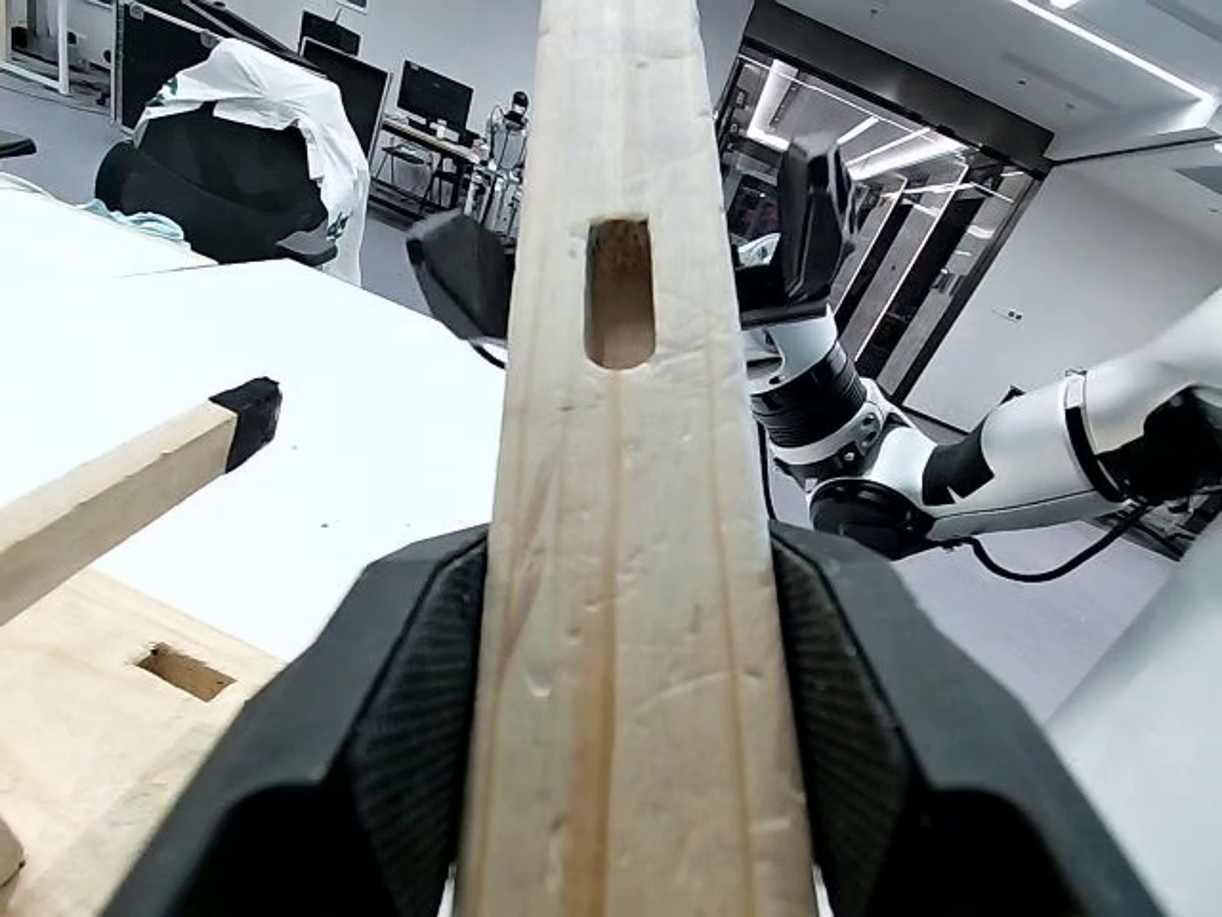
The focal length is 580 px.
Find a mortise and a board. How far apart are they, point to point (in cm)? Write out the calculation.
Mortise: pixel (167, 663), depth ≈ 24.2 cm
Board: pixel (634, 791), depth ≈ 6.7 cm
Offset across the image ≈ 19.5 cm
Depth offset = 24.2 - 6.7 = 17.5 cm
Distance = √(offset across the image² + depth offset²) = √(19.5² + 17.5²) = 26.2 cm
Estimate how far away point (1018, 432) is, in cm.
29.8
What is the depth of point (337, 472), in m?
0.426
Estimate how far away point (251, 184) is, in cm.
149.4
